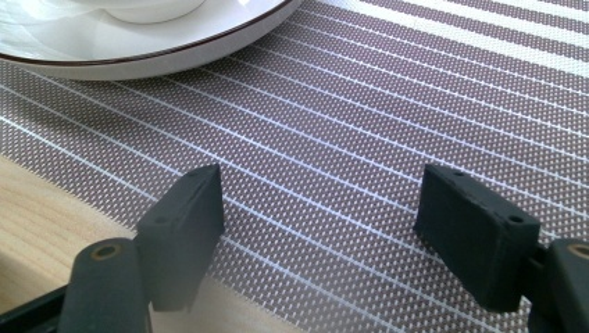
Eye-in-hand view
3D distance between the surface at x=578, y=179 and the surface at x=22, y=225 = 20.6cm
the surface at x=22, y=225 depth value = 10.7cm
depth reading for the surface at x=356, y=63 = 14.7cm
